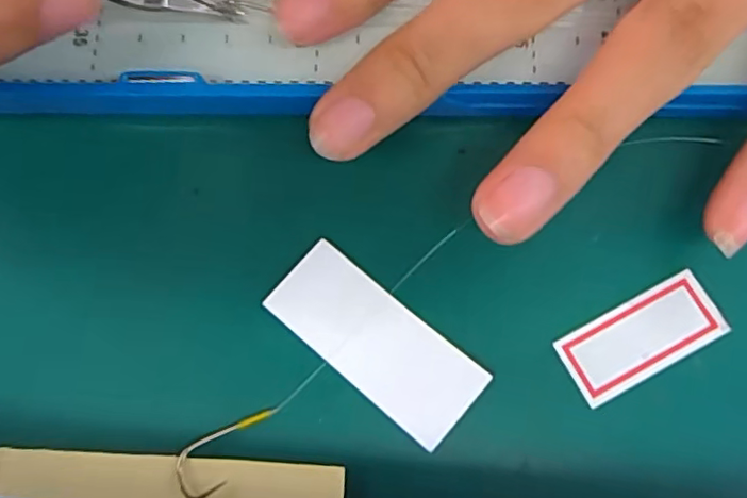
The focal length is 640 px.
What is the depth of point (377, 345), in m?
0.131
